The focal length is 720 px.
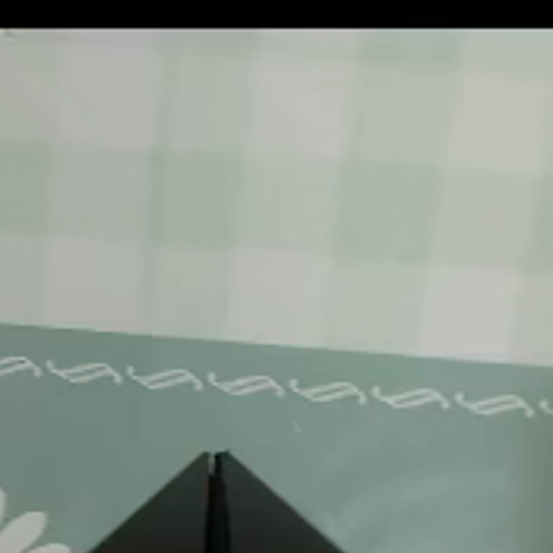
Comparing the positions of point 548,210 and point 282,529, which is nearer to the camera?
point 282,529

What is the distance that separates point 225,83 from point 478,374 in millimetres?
173

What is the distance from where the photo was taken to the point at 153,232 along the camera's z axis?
32.8 centimetres

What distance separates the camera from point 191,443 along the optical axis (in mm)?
337

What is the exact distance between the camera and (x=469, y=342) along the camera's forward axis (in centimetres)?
33.7

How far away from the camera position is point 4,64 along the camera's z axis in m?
0.320

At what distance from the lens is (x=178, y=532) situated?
13.7cm

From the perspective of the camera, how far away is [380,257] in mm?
333

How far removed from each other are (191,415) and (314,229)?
0.340 feet

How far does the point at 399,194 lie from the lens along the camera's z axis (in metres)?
0.330

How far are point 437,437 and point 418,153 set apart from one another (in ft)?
0.426

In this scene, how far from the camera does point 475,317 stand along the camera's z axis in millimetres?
336

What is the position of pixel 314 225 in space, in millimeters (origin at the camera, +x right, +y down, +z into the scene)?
(17, -23, 331)

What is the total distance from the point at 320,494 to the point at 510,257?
0.139 metres

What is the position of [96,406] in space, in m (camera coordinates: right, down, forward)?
(-0.085, 0.061, 0.333)

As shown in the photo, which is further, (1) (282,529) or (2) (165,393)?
(2) (165,393)

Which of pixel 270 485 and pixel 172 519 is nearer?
pixel 172 519

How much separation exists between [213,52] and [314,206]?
0.080 metres

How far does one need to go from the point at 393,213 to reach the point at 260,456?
0.419ft

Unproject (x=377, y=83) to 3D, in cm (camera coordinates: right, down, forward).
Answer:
(4.3, -8.3, 32.8)

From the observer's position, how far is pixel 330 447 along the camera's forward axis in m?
0.340
